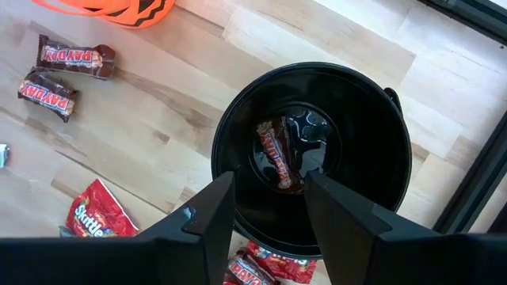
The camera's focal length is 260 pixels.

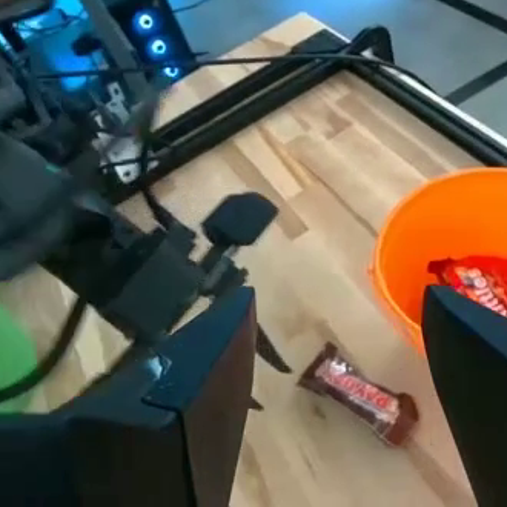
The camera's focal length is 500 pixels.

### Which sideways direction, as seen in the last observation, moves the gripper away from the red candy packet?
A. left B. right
A. left

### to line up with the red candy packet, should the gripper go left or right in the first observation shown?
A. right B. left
B. left

